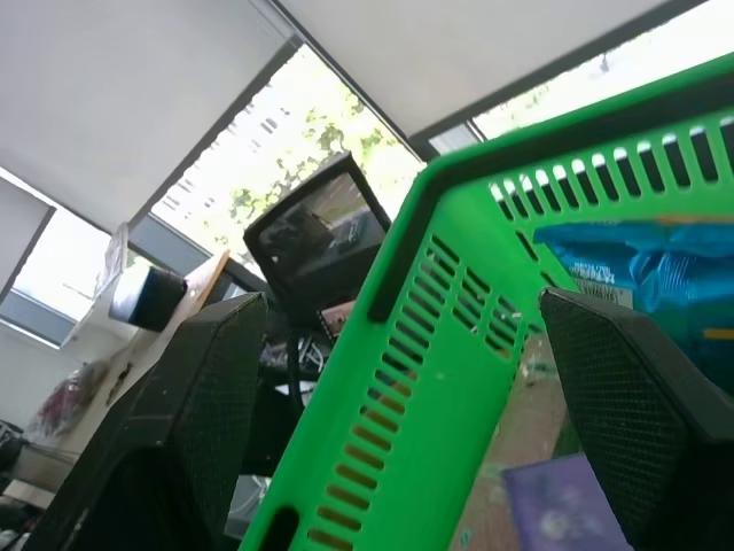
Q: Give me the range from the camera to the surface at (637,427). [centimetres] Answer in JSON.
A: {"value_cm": 7.0}
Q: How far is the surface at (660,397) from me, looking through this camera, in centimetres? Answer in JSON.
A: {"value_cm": 6.5}
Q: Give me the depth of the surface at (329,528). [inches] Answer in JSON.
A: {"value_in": 10.4}
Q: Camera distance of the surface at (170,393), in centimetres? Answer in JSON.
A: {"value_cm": 6.5}
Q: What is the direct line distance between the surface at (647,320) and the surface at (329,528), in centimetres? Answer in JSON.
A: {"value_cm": 24.4}
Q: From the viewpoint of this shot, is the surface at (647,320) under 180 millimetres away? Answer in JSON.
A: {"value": true}
